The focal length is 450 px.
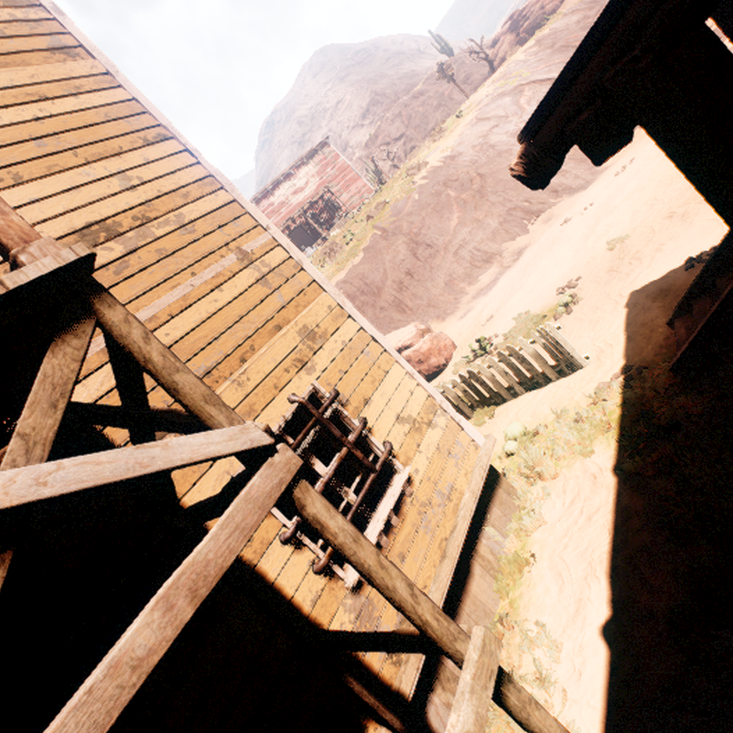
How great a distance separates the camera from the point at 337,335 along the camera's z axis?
5.56 metres

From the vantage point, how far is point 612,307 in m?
8.58

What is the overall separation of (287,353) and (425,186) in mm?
19461

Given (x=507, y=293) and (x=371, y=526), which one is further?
(x=507, y=293)

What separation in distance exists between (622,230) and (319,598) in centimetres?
1118

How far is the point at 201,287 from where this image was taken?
15.4 ft

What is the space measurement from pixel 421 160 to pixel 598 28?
2643cm

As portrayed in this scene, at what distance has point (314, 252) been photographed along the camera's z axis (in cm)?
3044

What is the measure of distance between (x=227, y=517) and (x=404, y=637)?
1610 mm

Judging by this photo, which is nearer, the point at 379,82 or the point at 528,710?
the point at 528,710

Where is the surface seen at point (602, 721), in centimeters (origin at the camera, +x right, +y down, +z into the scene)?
(185, 277, 377)

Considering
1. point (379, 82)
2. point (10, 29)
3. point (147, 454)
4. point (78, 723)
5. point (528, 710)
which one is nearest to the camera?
point (78, 723)

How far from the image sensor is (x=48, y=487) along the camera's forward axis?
1.63 meters

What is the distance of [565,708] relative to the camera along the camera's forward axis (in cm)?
404

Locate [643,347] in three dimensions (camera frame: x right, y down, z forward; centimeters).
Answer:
(424, -31, 696)

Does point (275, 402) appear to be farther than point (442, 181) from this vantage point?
No

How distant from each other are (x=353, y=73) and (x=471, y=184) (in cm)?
5857

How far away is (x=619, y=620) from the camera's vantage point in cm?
424

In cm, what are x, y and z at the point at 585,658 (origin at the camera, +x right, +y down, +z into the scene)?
(194, 257, 421)

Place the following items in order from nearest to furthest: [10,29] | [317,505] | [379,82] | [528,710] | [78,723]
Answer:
[78,723], [317,505], [528,710], [10,29], [379,82]

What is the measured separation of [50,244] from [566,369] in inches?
307

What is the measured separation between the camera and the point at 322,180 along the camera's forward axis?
3687cm

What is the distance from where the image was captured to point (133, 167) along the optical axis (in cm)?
482
